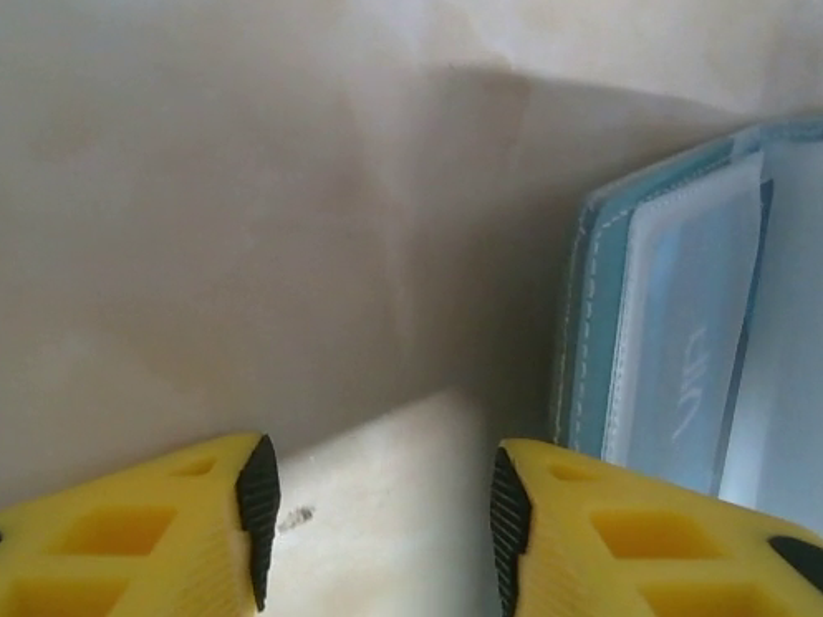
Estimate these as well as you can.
Robot, how far are your fingertips from the wallet located at (789, 333)?
A: 0.08 meters B: 0.03 meters C: 0.05 meters D: 0.13 meters
Answer:
A
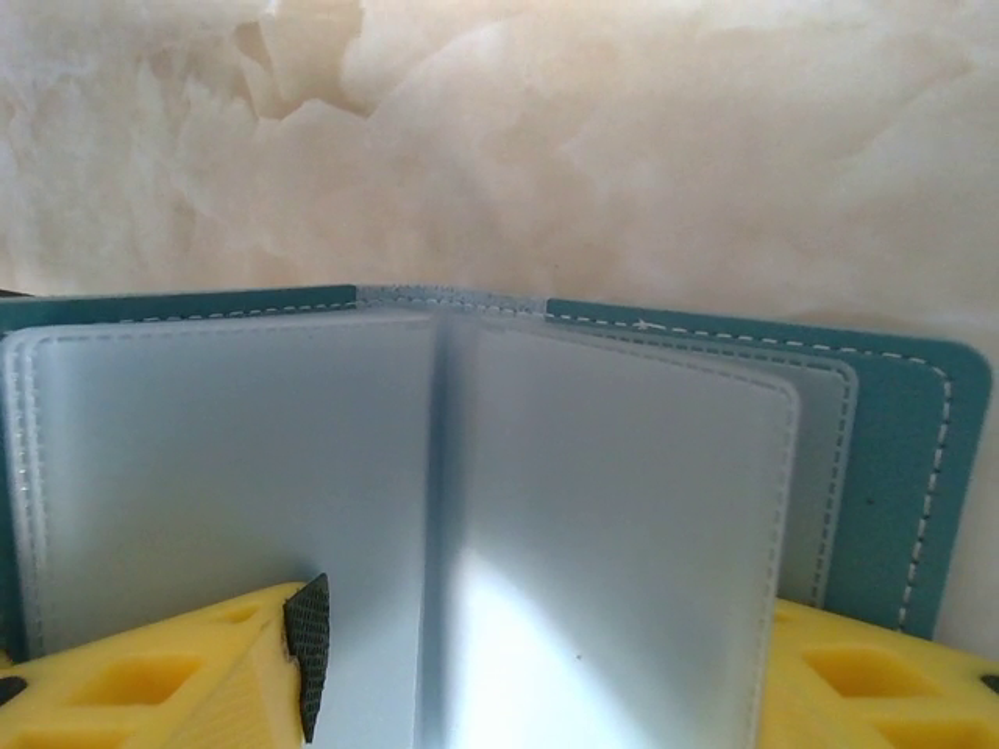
Robot, how far are your fingertips from the wallet located at (556, 503)?
A: 0.01 meters B: 0.02 meters
Answer:
B
